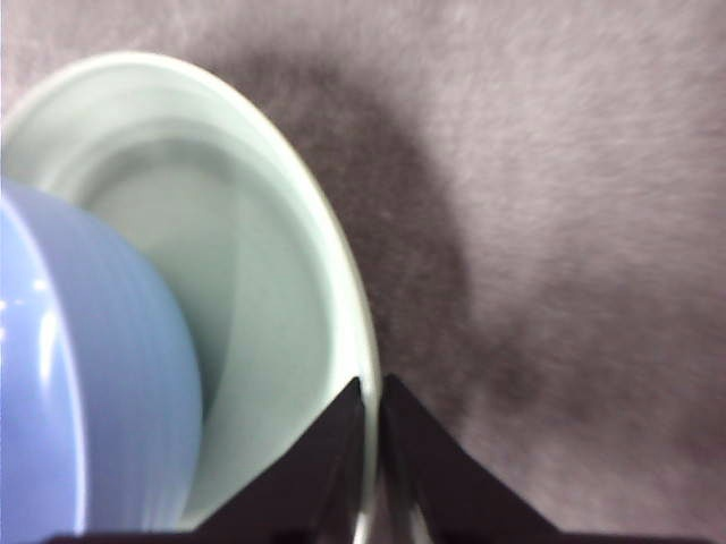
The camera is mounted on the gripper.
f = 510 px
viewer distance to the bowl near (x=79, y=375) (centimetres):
10
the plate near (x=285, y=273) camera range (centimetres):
14
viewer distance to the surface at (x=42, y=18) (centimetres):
27
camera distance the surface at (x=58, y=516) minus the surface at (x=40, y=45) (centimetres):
-10
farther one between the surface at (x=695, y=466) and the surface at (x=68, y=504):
surface at (x=68, y=504)
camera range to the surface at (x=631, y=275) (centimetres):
12
